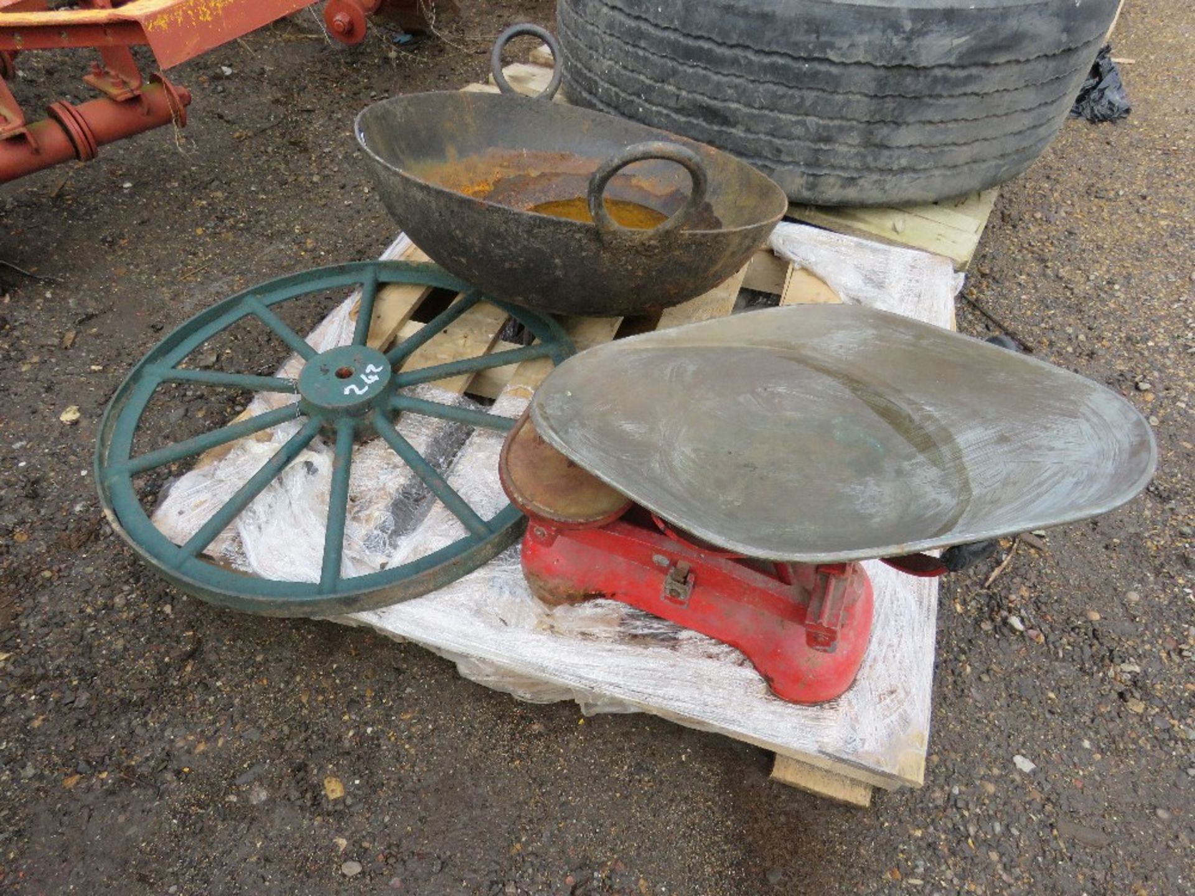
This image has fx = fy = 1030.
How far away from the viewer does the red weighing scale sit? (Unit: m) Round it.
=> 0.9 metres
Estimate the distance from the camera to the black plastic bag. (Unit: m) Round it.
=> 2.3 metres
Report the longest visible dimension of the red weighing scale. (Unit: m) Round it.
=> 0.6 metres
